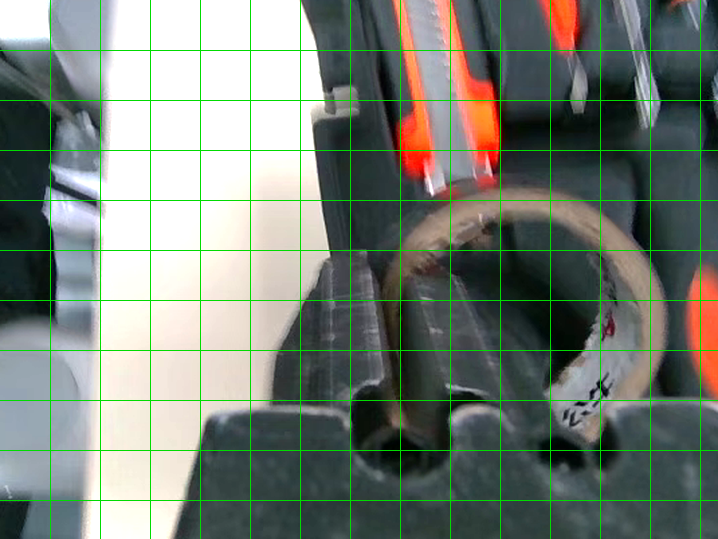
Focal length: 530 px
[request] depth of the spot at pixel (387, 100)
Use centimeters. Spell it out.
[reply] Fourteen centimetres.
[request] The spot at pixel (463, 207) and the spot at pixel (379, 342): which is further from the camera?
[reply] The spot at pixel (463, 207).
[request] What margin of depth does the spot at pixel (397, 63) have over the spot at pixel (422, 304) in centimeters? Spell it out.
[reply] Six centimetres.
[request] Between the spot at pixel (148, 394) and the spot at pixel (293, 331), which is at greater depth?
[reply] The spot at pixel (148, 394).
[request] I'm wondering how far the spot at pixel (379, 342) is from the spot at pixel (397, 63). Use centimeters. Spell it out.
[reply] Ten centimetres.
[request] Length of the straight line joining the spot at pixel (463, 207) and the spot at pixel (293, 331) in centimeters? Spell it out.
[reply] Five centimetres.
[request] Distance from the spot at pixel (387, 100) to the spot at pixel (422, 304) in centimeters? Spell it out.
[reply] Eight centimetres.
